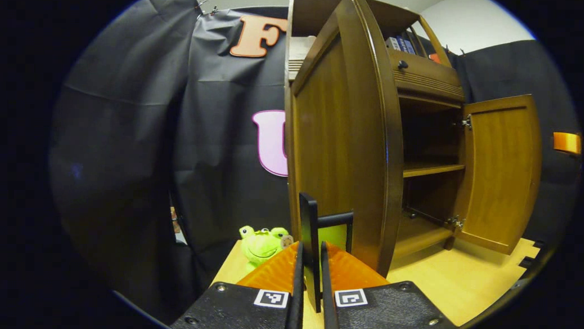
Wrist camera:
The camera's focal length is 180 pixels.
lens-to-handle located at column 309, row 248 distance: 4 inches
depth reading for the green frog toy located at column 260, row 244: 16 inches
point column 395, row 101 camera depth: 4 inches
depth to point column 396, row 279: 14 inches
point column 220, row 84 depth: 23 inches
